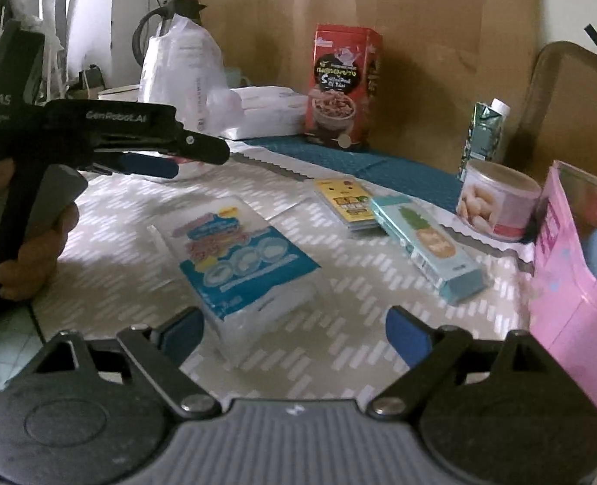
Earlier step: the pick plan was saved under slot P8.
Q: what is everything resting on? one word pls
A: table
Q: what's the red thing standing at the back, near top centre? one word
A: box
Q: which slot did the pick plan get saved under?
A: slot P8
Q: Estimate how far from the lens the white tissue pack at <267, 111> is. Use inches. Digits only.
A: 17.6
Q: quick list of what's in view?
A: grippers, a hand, boxes, packets, a can, bags
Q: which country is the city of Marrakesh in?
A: Marrakesh is in Morocco.
